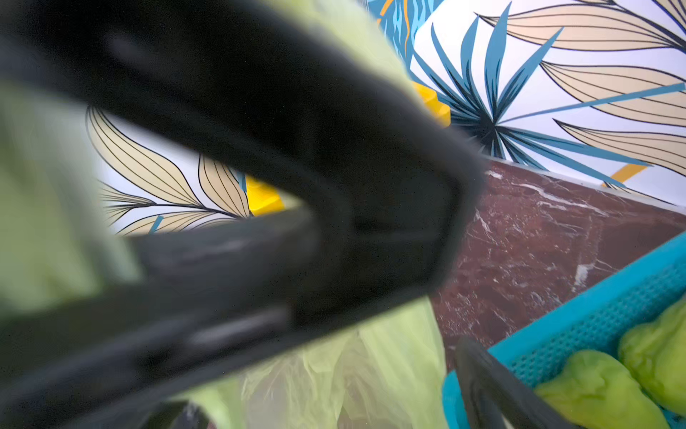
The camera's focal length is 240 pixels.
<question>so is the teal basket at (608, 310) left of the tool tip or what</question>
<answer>nope</answer>
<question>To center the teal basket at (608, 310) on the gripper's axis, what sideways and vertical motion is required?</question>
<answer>right: 26 centimeters and down: 9 centimeters</answer>
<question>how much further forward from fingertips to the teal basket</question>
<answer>roughly 10 centimeters</answer>
